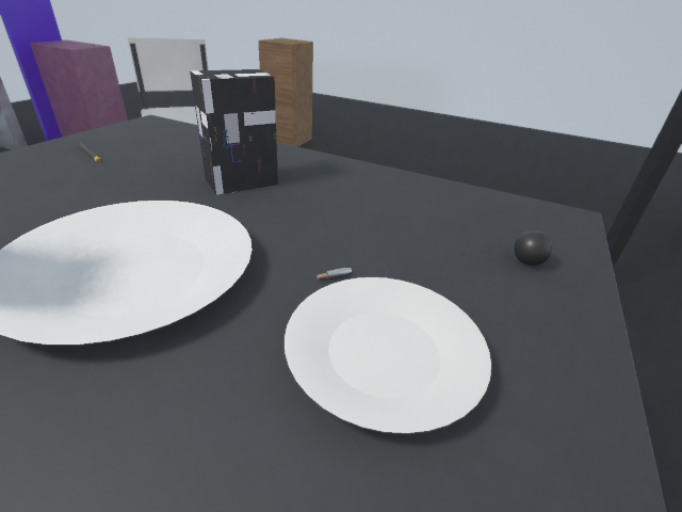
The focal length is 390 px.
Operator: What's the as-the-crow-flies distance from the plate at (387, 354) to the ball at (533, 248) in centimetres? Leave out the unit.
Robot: 22.4
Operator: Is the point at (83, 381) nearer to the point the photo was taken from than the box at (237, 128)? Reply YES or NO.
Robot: YES.
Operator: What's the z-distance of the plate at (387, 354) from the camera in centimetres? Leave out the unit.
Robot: 32.1
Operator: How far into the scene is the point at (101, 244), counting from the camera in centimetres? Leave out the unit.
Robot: 43.0
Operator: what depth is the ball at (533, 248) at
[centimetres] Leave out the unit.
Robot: 42.9
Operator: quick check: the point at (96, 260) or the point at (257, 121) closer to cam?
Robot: point at (96, 260)
